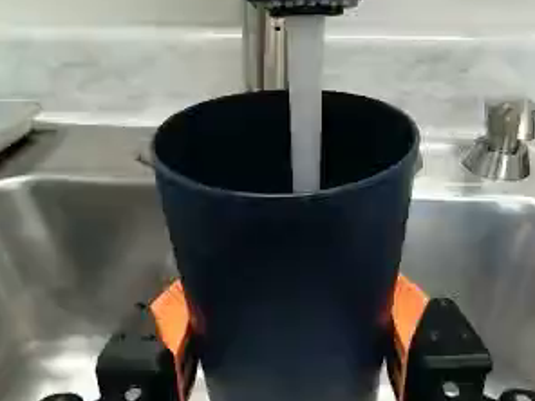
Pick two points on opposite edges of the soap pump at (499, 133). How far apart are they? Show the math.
Real size: about 6.5 cm
Opposite edges: (493, 178), (505, 100)
Size in pixels = sqrt((505 - 493)^2 + (178 - 100)^2) = 79 px
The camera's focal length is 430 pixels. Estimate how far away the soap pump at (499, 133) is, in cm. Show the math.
Distance from the camera = focal length * real size / size in pixels = 430 * 6.5 / 79 = 35.4 cm
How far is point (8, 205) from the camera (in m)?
0.383
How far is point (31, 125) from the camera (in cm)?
44.5
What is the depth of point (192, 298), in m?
0.123
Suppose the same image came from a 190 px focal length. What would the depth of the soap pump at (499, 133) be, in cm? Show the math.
Distance from the camera = focal length * real size / size in pixels = 190 * 6.5 / 79 = 15.6 cm
